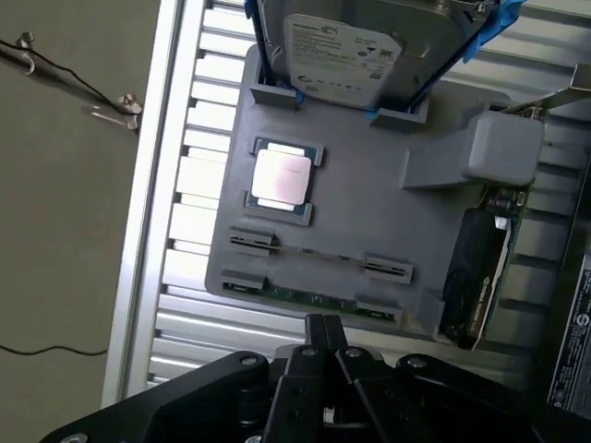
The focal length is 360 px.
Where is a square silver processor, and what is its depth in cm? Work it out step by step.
Location: (282, 173)
Opposite edges: (254, 173), (309, 180)
Size in the image = sqrt((309 - 254)**2 + (180 - 173)**2) = 55 px
Real size ~ 4.3 cm
Depth = focal length * real size / size in the image = 360 * 4.3 / 55 = 28.1 cm
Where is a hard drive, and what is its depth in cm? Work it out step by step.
Location: (362, 54)
Opposite edges: (261, 54), (462, 54)
Size in the image = 462 - 261 = 201 px
Real size ~ 11.6 cm
Depth = focal length * real size / size in the image = 360 * 11.6 / 201 = 20.8 cm
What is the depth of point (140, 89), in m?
1.11
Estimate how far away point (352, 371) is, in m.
0.10
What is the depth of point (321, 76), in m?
0.24
